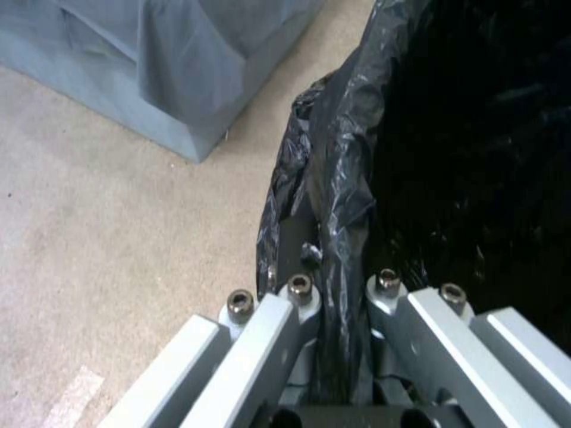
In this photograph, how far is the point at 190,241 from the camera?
21.53 inches

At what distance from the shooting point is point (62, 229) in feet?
1.971

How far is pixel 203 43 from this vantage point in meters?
0.446

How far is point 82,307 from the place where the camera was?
50.8 centimetres

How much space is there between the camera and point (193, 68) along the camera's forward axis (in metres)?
0.464

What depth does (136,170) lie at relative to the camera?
654 millimetres

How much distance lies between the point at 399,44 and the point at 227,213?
0.478 metres

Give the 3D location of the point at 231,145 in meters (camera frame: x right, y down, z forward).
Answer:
(-0.119, -0.122, 0.656)

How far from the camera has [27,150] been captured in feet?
2.438

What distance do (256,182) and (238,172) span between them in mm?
46

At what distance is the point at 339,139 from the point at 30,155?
915 millimetres

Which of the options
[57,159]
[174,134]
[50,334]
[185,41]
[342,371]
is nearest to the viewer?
[342,371]

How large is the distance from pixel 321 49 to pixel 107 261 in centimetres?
63.8

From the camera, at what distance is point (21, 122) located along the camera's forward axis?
804 mm

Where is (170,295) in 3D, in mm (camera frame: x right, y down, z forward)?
(-196, 100, 498)

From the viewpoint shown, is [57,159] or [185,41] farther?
[57,159]

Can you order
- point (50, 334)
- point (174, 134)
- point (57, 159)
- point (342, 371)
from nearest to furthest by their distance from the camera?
1. point (342, 371)
2. point (50, 334)
3. point (174, 134)
4. point (57, 159)

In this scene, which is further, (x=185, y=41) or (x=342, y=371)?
(x=185, y=41)

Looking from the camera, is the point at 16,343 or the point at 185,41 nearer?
the point at 185,41

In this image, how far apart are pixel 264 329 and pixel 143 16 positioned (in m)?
0.457

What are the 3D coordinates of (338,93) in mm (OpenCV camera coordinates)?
(22, -39, 122)

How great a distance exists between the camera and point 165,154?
666 millimetres

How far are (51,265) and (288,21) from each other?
2.020 feet
